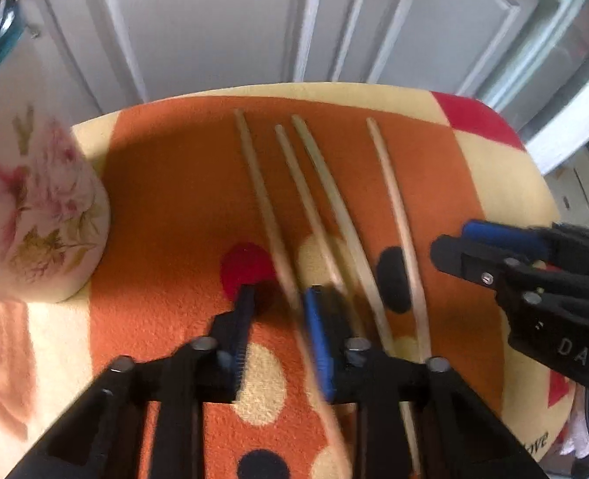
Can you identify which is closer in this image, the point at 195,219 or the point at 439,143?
the point at 195,219

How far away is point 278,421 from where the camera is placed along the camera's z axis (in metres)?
0.109

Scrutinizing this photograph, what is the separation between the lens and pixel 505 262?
8.9cm

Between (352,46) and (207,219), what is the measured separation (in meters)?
0.436

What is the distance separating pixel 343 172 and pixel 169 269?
0.111 meters

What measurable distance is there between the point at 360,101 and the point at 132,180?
164mm

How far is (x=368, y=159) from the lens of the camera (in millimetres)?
159

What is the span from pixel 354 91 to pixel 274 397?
0.206 meters

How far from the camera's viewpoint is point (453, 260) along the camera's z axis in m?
0.115

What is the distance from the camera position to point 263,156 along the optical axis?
149mm

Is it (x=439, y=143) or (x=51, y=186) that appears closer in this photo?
(x=51, y=186)

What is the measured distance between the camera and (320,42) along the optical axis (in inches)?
14.21

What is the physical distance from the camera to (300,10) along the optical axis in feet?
0.963

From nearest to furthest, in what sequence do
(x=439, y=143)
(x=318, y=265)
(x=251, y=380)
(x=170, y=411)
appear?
(x=170, y=411)
(x=251, y=380)
(x=318, y=265)
(x=439, y=143)

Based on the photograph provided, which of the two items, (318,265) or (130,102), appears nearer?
(318,265)

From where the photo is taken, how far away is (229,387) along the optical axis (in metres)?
0.066

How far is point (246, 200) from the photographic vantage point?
0.140m

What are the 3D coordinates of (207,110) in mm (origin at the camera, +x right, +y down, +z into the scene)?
(-56, -84, 156)

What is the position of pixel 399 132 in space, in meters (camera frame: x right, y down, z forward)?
(0.076, -0.075, 0.171)

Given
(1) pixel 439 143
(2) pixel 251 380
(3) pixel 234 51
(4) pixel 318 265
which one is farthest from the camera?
(3) pixel 234 51

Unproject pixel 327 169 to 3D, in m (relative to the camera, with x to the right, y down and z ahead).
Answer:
(0.019, -0.040, 0.151)

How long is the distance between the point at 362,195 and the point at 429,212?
0.047m

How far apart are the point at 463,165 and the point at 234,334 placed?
0.196 meters
